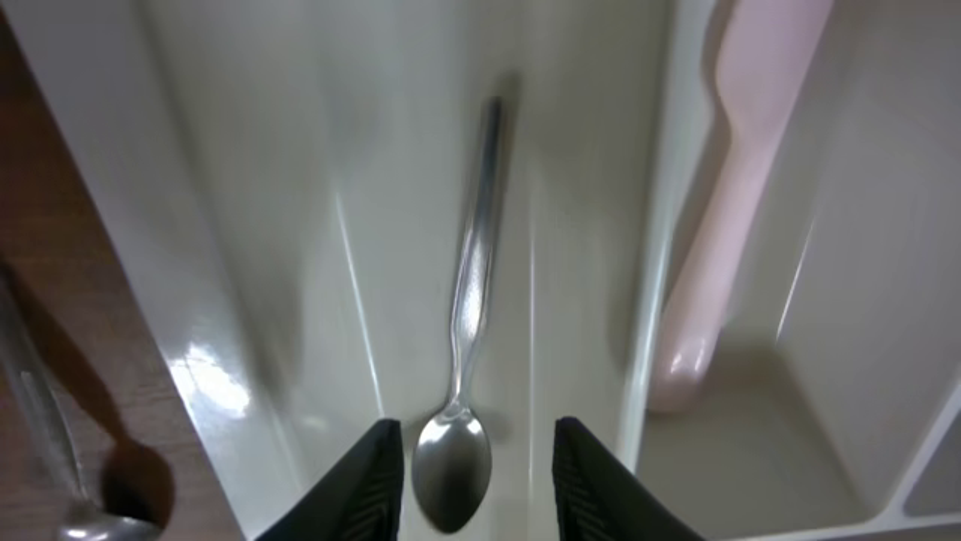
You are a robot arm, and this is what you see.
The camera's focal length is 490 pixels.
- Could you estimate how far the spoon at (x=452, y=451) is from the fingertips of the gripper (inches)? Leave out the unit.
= 3.0
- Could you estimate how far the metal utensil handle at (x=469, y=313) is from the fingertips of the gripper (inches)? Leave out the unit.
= 2.1
